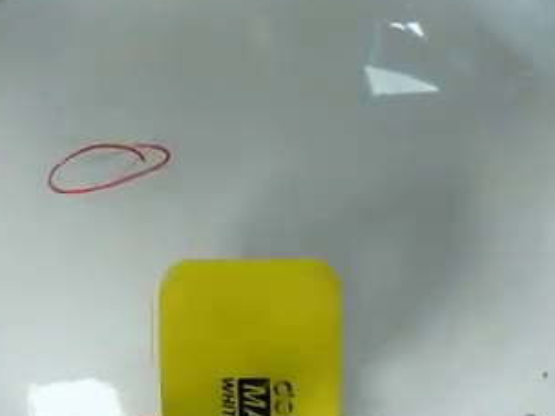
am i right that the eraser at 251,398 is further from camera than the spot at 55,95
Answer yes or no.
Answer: no
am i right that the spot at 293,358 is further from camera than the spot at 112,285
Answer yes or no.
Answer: no
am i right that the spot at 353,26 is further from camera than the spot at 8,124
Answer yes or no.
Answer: yes
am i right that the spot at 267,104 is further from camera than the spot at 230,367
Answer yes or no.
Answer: yes
